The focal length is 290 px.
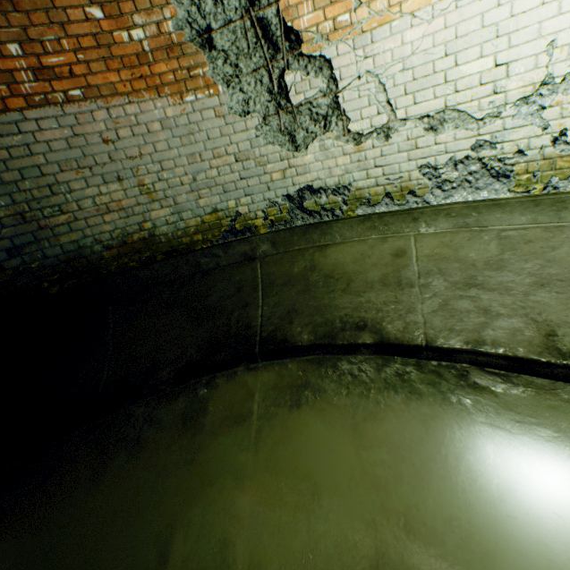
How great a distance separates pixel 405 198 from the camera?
2933mm

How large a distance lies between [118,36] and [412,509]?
4075 millimetres

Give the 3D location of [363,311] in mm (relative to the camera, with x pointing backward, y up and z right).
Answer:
(-2415, -225, 666)

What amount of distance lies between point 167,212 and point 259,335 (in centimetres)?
185

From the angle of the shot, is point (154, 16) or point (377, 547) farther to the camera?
point (154, 16)

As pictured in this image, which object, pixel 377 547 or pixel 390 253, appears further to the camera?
pixel 390 253

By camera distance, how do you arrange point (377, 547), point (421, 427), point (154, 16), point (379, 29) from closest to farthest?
point (377, 547)
point (421, 427)
point (379, 29)
point (154, 16)

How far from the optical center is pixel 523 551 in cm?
101

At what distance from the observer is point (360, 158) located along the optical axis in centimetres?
294

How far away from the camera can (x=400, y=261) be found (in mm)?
2761

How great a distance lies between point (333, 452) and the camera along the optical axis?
4.93ft

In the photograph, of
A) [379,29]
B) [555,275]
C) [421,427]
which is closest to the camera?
[421,427]

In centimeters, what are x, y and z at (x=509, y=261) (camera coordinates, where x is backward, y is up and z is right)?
(-230, 19, 181)

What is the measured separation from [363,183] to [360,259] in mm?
821

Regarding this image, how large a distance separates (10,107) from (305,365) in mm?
3397

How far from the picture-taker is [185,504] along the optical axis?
4.69 ft

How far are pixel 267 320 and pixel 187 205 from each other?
5.55 ft

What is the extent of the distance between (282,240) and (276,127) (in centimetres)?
118

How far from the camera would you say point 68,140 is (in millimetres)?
2767

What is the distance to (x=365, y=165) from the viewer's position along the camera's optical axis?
295 cm

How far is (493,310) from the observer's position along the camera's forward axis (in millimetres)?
2025

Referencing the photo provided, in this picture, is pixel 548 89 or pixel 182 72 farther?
pixel 182 72

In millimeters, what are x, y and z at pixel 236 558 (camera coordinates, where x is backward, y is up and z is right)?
(-1179, -1124, -198)
